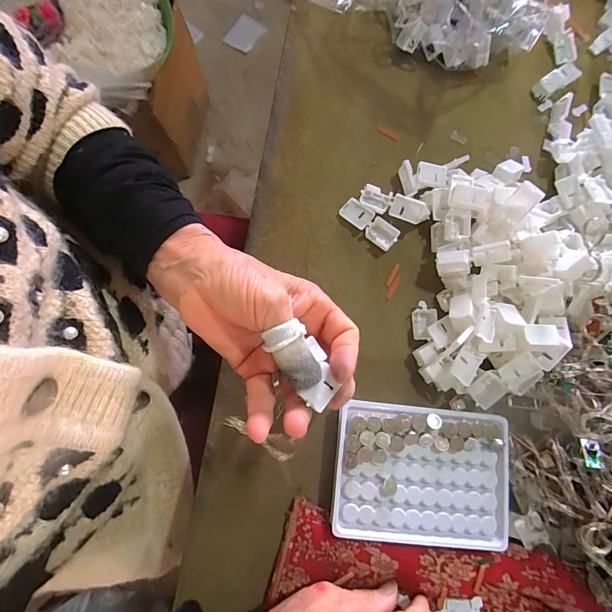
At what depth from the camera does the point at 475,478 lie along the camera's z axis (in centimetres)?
27.4

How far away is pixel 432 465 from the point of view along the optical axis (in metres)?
0.274

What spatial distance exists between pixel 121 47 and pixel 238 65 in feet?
1.712

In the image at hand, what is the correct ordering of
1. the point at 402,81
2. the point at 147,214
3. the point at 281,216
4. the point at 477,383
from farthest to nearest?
the point at 402,81 → the point at 281,216 → the point at 477,383 → the point at 147,214

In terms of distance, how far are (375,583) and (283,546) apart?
0.072 meters

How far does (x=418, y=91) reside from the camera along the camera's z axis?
14.24 inches

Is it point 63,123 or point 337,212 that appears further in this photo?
point 337,212

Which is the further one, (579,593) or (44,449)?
(579,593)

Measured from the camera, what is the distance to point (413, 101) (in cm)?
35.9

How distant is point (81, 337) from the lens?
224 mm

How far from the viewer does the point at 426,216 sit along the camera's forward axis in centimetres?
32.2

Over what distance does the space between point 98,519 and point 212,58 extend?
132.6cm

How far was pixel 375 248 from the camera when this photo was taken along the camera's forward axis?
1.068 ft

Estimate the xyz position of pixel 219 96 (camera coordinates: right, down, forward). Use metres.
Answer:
(-0.290, -0.707, 1.213)

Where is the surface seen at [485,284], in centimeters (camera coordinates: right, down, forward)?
(14.2, -1.7, 28.6)

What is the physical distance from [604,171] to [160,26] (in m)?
0.867

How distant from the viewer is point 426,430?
0.273m

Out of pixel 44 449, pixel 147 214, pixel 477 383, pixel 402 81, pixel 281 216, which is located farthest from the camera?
pixel 402 81

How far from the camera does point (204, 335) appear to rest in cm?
23.6

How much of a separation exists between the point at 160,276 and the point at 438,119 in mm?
309

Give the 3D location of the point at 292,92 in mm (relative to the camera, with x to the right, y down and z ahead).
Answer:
(-13, -207, 350)

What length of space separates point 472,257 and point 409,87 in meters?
0.193
